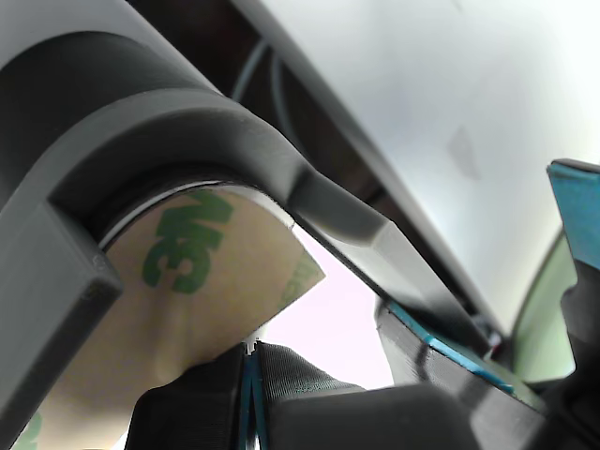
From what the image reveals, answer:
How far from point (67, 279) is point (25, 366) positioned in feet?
0.048

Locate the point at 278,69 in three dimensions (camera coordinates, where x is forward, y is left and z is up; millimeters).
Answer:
(250, 13, 68)

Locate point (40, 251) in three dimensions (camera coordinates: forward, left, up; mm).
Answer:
(88, 40, -2)

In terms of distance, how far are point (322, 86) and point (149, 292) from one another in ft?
0.594

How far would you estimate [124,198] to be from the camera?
4.01 inches

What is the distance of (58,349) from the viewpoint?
82mm

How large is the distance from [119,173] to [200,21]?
13.1cm

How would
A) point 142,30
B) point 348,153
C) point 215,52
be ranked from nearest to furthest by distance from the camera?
point 142,30, point 215,52, point 348,153

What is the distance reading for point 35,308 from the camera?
0.084 meters

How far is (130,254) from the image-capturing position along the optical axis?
0.335ft

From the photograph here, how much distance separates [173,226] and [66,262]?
0.96 inches

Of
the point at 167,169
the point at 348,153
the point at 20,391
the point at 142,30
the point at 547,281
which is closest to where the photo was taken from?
the point at 20,391

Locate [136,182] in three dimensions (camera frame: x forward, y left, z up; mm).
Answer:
(104, 29, 9)

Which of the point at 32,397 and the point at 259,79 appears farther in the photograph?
the point at 259,79

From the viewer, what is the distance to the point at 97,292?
3.24 inches

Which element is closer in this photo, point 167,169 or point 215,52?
point 167,169

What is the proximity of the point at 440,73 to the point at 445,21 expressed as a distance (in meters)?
0.030

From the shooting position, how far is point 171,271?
110 millimetres

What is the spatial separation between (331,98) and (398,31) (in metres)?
0.047

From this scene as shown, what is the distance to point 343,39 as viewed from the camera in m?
0.263

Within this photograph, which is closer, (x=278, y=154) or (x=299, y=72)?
(x=278, y=154)

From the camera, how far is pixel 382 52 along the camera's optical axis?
0.282m

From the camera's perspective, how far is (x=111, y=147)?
9.8 cm
